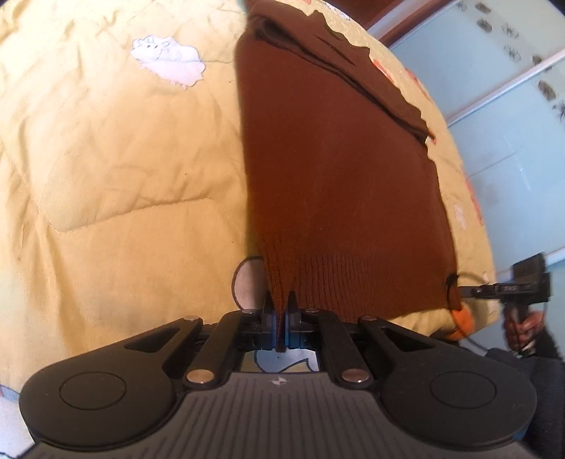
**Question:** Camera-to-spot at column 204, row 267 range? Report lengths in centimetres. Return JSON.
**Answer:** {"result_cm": 14.7}

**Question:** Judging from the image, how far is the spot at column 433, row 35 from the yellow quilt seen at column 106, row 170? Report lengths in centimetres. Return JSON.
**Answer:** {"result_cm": 181.9}

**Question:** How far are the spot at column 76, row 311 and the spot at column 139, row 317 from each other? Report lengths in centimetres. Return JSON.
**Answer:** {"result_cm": 3.4}

